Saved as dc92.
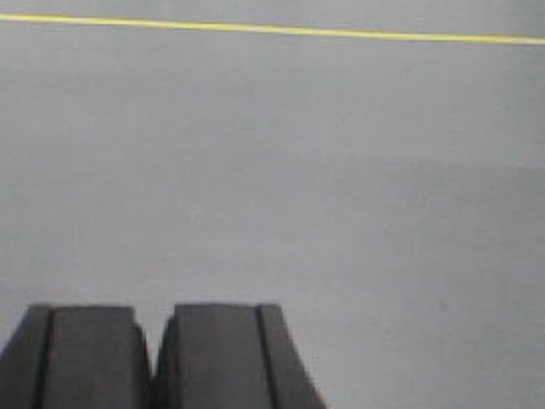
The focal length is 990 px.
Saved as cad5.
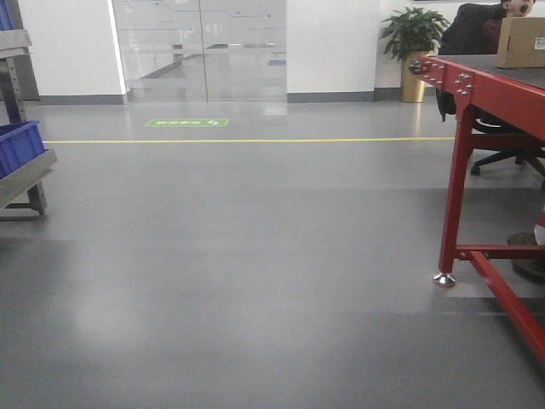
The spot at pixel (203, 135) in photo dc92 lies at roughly 2.4 m from the camera.
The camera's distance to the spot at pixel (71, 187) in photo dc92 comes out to 2.1 m.
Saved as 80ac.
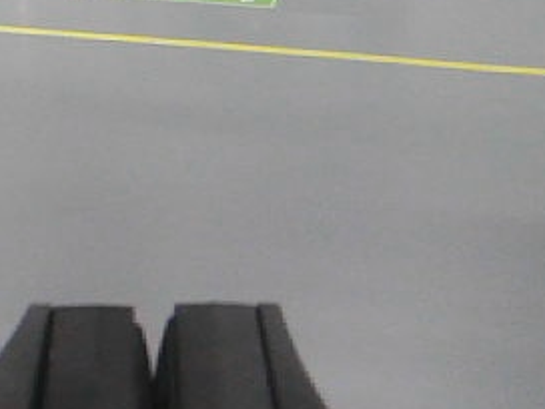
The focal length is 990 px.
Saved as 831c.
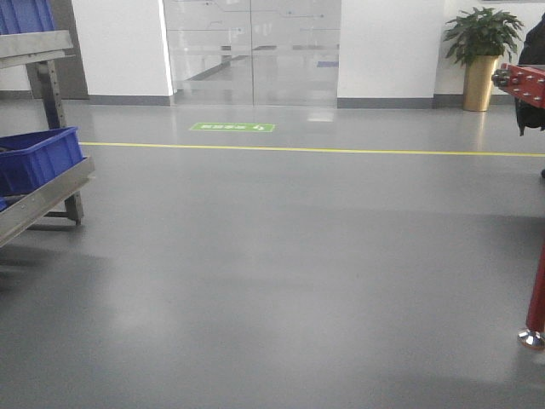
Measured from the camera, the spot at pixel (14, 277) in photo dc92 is 1.8 m away.
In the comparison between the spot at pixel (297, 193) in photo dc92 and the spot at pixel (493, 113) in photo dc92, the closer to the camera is the spot at pixel (297, 193) in photo dc92.
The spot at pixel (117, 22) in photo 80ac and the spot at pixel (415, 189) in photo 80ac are 1.4 m apart.
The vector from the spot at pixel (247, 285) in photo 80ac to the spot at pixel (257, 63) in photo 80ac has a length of 1.2 m.
